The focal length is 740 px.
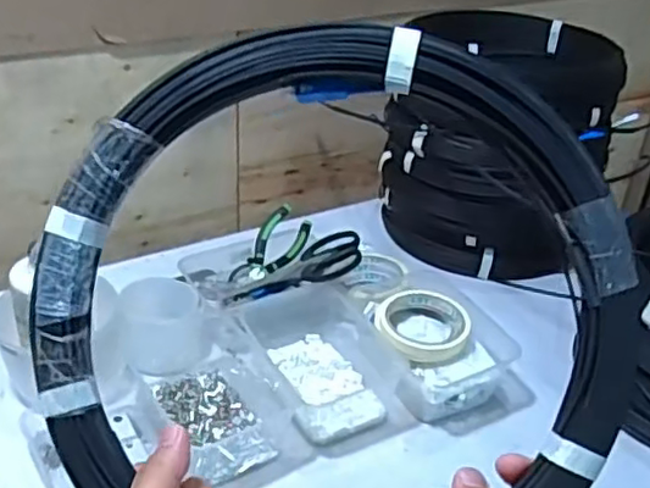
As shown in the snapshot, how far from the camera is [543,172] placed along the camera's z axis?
368 millimetres

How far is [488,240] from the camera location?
0.943m

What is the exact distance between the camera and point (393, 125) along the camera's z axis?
3.237ft

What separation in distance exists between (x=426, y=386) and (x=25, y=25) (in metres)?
0.626

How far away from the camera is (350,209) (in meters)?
1.100

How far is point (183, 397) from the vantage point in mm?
730

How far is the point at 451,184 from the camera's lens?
936 mm

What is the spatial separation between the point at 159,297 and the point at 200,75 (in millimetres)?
482

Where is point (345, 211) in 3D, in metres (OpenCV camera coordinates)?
(0.029, -0.044, 1.086)

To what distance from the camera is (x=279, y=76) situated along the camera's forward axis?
37.2 cm

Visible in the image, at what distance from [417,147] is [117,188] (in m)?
0.610

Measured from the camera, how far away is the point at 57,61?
0.921m

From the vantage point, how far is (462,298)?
0.827 meters

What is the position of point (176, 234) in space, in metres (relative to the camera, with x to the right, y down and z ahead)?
(-0.232, -0.012, 1.140)

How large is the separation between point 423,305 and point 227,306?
0.218 metres

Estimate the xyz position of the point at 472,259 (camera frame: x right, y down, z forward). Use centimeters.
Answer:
(18.8, 2.2, 96.0)

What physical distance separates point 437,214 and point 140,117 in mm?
643

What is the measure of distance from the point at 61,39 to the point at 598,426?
794 millimetres
